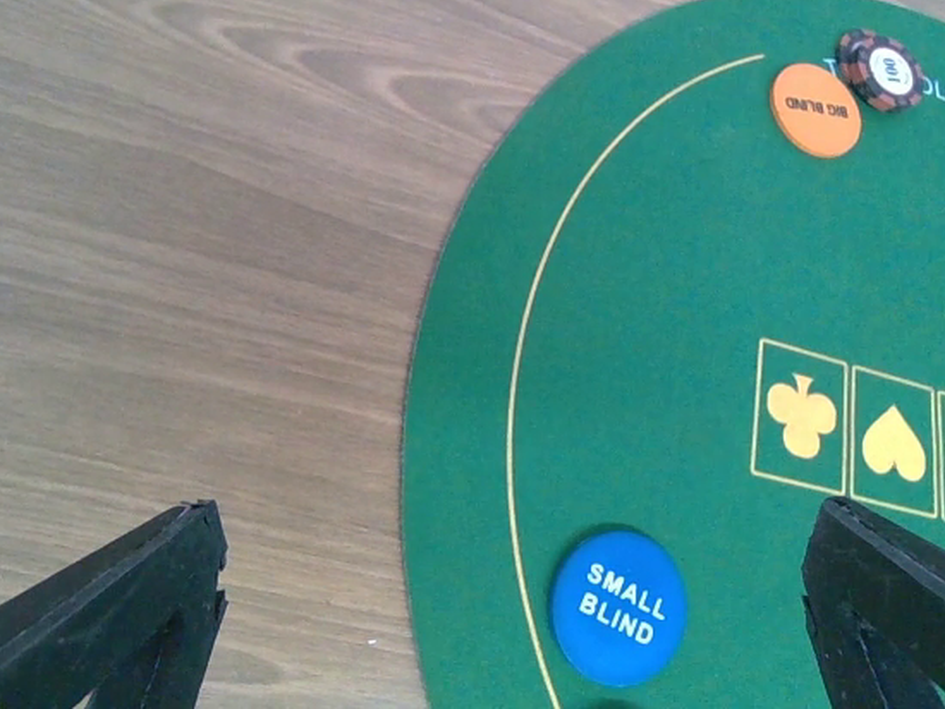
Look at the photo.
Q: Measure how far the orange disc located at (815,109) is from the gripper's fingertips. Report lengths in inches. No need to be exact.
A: 12 inches
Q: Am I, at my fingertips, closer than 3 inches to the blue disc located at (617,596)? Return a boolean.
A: false
